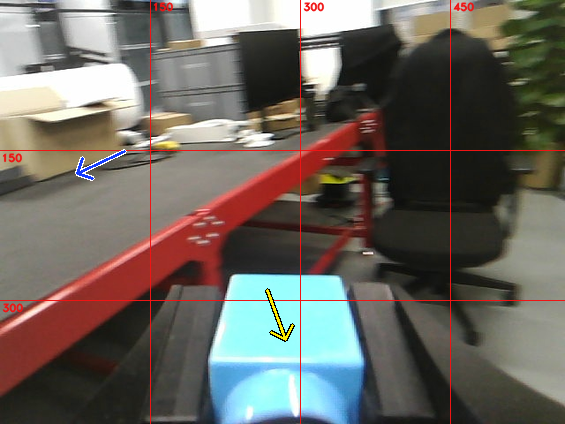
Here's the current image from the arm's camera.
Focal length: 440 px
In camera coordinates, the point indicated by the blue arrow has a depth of 1.82 m.
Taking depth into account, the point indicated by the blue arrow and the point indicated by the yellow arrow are 1.93 m apart.
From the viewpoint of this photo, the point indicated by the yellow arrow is 0.09 m away.
